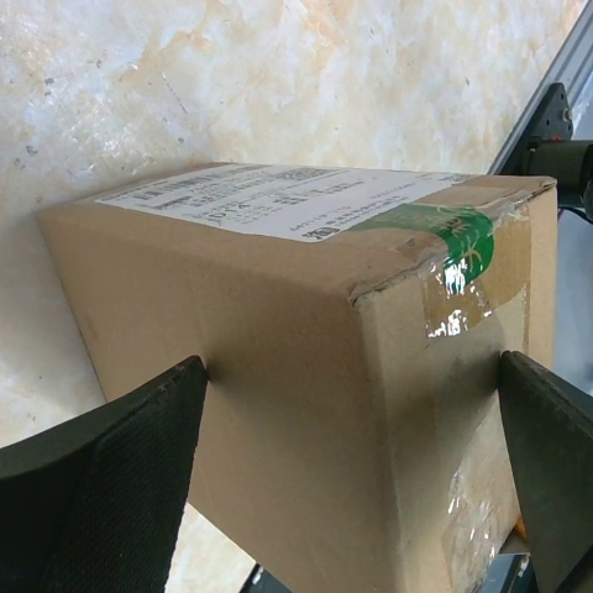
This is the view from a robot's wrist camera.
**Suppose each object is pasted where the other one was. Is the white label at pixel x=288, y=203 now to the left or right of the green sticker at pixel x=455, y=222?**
Right

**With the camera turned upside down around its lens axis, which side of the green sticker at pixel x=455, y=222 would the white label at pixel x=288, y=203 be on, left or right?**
Right

